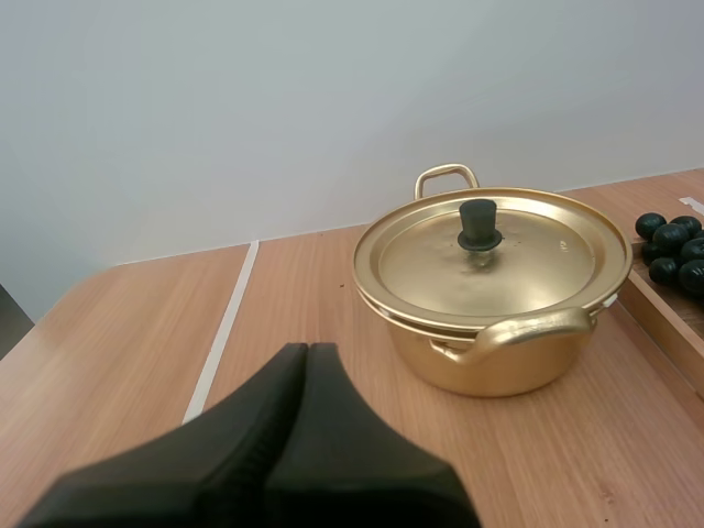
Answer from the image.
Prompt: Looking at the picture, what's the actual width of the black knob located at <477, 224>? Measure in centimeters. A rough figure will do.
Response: 2 cm

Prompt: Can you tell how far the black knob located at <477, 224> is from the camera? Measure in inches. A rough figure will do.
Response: 10 in

